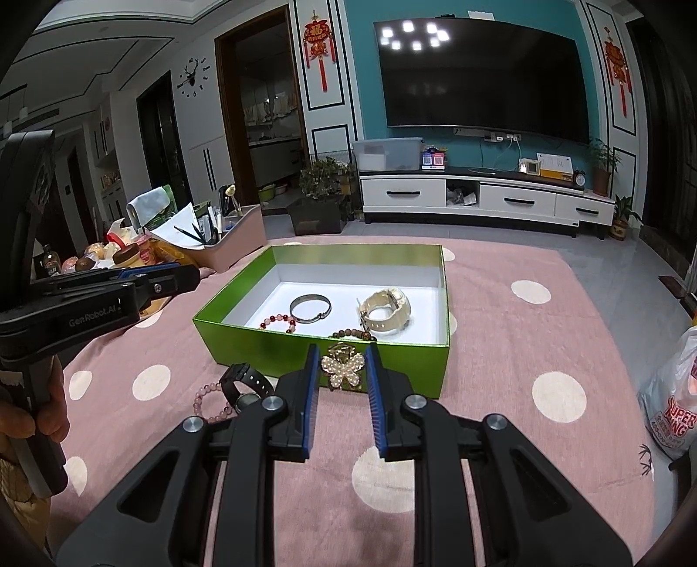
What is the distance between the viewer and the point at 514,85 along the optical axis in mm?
1247

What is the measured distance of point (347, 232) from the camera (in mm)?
1885

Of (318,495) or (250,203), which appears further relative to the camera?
(250,203)

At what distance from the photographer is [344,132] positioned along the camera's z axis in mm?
1929

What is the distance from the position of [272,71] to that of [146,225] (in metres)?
4.076

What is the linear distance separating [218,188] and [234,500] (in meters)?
3.154

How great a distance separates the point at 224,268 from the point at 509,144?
208.0cm

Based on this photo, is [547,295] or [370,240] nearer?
[547,295]

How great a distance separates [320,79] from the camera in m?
1.720

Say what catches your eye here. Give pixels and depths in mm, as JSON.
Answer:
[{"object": "green box", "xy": [270, 353], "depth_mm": 259}, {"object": "pearl butterfly hair clip", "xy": [342, 371], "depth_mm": 123}, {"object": "pink dotted tablecloth", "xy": [522, 349], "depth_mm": 263}]

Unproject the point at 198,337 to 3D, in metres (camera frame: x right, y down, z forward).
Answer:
(-0.224, 0.083, 0.362)

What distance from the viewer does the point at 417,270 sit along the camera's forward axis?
390mm

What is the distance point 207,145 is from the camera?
93.69 inches

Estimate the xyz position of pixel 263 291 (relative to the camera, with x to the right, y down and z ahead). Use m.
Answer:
(-0.131, 0.013, 0.420)

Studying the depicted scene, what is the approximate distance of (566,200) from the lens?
1339mm

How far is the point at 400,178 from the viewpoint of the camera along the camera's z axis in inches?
67.44

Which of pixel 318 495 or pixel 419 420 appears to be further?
pixel 318 495

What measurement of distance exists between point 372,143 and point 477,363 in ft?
5.758
